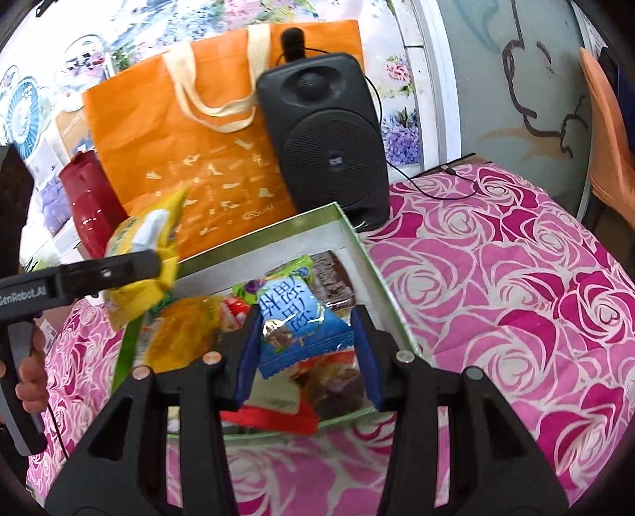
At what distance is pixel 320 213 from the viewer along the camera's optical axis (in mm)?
271

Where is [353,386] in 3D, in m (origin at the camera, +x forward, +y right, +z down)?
(0.154, 0.034, 0.098)

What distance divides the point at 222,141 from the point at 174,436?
13.64 inches

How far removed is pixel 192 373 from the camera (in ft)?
0.22

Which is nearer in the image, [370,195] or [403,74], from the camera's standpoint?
[370,195]

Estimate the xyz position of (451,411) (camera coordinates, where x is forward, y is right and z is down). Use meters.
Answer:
(0.059, 0.050, 0.056)

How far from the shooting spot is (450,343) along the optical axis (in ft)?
0.59

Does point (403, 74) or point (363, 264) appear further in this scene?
point (403, 74)

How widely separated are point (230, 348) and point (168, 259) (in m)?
0.09

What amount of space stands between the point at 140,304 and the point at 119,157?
10.11 inches

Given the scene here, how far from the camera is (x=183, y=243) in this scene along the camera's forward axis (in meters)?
0.35

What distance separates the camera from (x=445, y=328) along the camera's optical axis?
193 mm

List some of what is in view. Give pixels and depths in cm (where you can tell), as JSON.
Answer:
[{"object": "black speaker", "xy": [326, 135], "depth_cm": 24.0}, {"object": "bare rose-patterned tablecloth", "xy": [516, 298]}, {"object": "green snack box", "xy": [377, 280], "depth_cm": 18.1}, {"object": "blue snack packet", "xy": [298, 322], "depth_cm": 10.7}]

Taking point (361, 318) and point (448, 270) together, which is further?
point (448, 270)

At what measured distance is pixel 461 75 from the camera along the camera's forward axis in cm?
30.1

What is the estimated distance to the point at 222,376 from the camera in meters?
0.07

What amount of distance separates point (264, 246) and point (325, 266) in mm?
82

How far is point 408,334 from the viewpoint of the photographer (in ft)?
0.45
